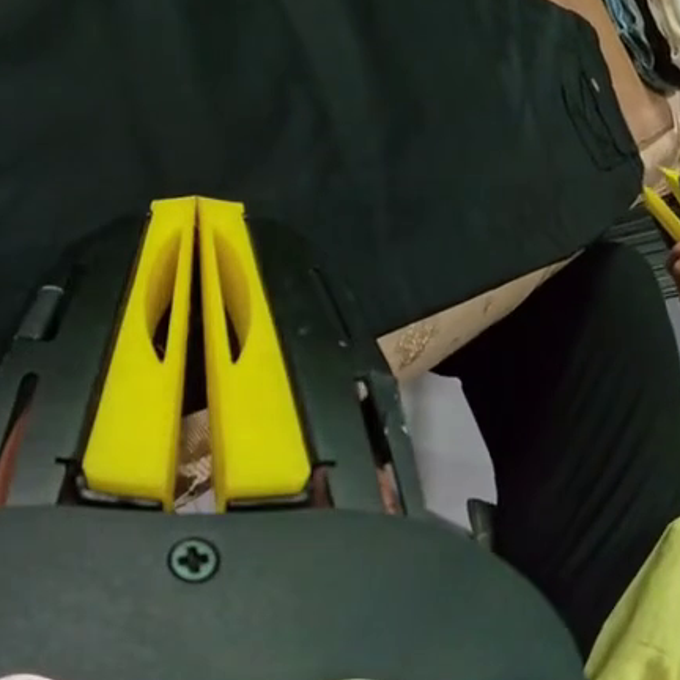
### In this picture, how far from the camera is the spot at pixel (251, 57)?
169 mm or so.

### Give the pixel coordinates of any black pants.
(62, 137)

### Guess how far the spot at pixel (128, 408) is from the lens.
Its depth is about 70 mm.

